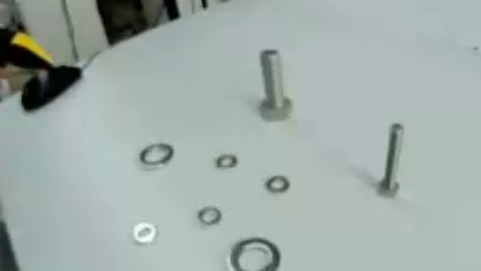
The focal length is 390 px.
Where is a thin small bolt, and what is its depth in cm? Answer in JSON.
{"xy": [389, 186], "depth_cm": 26.7}
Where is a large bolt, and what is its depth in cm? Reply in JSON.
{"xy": [276, 104], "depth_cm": 37.7}
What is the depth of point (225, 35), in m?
0.59
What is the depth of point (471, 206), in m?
0.23
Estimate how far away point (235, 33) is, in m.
0.59
